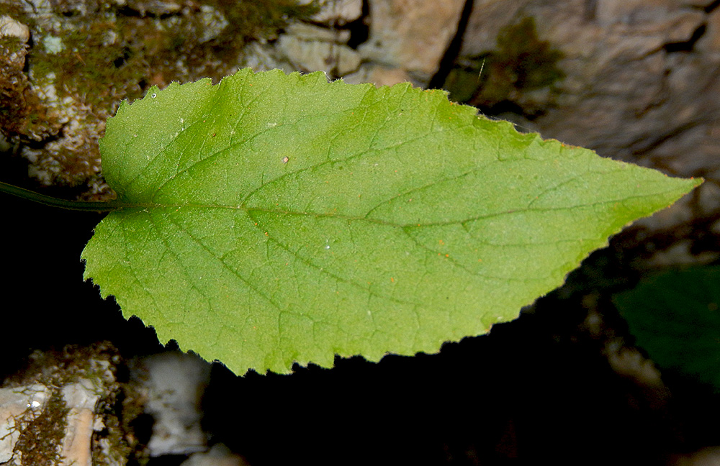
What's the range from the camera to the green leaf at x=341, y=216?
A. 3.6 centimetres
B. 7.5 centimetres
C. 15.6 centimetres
B

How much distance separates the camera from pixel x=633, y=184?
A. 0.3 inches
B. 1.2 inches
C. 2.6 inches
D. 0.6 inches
C

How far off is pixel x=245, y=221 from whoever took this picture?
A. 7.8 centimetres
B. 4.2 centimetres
A

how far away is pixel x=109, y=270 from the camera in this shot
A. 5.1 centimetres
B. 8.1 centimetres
B

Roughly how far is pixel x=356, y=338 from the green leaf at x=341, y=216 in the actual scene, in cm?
1.6 centimetres

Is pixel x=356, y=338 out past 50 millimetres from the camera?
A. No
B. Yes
B

